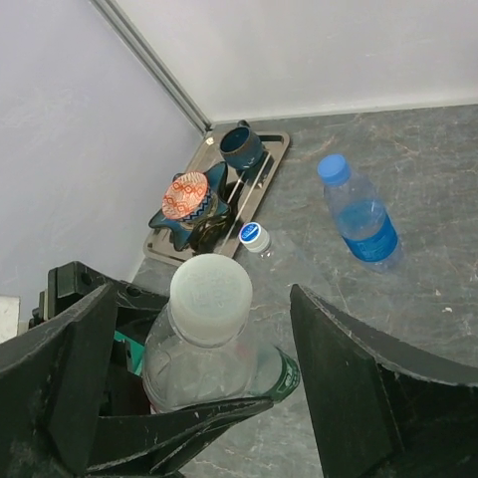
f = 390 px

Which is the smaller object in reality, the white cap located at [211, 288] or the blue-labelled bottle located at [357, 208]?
the white cap

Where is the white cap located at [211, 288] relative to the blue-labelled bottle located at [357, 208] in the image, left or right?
left

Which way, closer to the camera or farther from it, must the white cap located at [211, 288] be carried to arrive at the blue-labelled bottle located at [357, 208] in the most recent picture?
farther

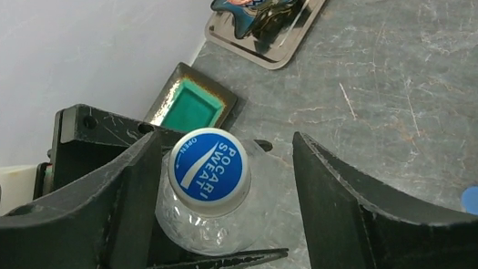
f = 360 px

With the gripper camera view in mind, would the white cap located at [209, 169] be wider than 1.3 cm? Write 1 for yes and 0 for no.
1

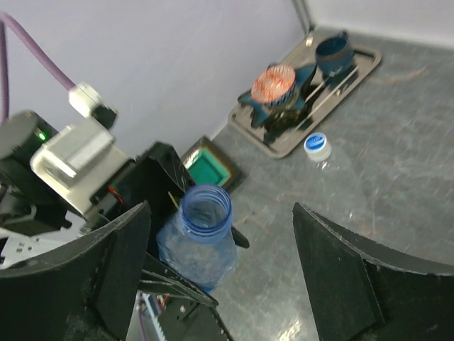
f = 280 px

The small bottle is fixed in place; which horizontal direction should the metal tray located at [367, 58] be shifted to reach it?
left

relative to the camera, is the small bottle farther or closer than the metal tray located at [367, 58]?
closer

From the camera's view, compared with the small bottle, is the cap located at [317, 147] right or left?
right

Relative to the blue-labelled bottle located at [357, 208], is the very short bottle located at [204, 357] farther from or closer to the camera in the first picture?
closer

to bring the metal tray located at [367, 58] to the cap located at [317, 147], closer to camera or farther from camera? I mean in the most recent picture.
closer

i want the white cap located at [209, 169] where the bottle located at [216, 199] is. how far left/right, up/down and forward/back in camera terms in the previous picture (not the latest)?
right: 0.3 cm, down: 1.0 cm, back: 0.3 cm

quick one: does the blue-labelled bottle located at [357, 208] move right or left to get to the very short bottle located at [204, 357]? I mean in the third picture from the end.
left

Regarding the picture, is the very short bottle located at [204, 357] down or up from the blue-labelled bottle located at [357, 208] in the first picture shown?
down

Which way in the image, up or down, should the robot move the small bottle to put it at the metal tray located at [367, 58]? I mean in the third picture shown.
up

